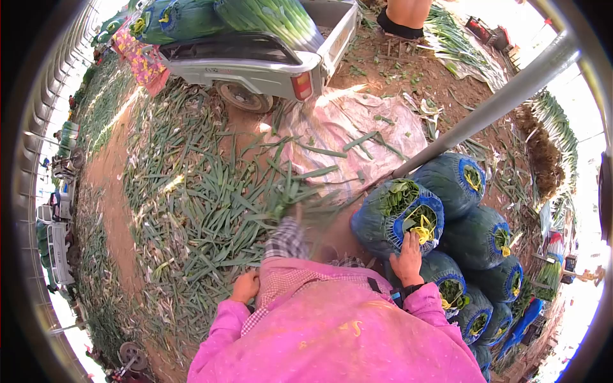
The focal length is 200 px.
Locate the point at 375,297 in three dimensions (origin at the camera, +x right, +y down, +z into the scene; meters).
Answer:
(0.115, 0.192, 0.329)

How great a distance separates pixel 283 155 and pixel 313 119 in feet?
1.047

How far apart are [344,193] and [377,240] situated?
63.9cm

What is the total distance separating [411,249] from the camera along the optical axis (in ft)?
1.632

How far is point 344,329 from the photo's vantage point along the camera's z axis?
0.205m

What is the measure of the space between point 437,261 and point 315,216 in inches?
31.08

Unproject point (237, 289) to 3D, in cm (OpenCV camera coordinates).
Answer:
(-22.7, 26.7, 49.2)

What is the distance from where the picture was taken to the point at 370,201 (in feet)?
2.134

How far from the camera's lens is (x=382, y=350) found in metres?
0.173

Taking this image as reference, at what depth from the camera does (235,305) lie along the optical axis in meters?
0.410

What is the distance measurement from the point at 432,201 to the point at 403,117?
0.948 m

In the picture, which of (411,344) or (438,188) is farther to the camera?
(438,188)

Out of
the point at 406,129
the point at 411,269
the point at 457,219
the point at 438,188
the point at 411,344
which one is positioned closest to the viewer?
the point at 411,344

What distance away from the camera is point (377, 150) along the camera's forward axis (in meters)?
1.263

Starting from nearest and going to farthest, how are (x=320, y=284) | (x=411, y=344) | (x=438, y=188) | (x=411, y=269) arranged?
1. (x=411, y=344)
2. (x=320, y=284)
3. (x=411, y=269)
4. (x=438, y=188)

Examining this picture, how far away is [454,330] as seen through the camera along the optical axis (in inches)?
9.85

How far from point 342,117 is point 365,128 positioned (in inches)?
6.96

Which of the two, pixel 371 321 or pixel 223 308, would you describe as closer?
pixel 371 321

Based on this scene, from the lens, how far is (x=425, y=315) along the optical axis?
33.3 centimetres

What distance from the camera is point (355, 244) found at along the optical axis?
1235 millimetres

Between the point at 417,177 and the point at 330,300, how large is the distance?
68.3cm

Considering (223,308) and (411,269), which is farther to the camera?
(411,269)

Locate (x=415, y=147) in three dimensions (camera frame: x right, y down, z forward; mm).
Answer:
(720, -359, 1253)
